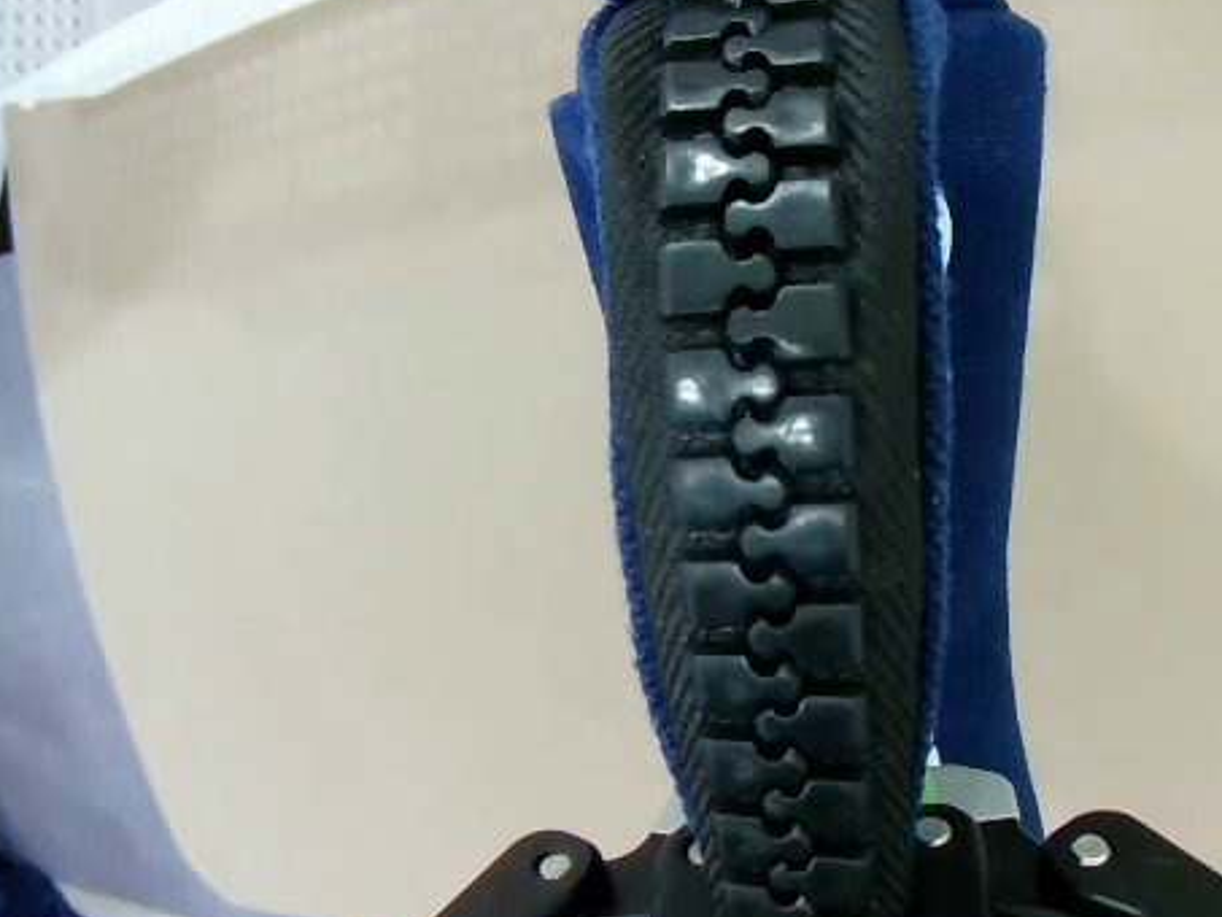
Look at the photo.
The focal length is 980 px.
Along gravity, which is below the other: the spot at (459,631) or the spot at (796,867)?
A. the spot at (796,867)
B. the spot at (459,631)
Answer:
B
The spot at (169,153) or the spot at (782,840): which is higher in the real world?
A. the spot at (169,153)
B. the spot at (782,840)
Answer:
B
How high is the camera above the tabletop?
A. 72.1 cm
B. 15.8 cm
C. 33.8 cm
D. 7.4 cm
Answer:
C
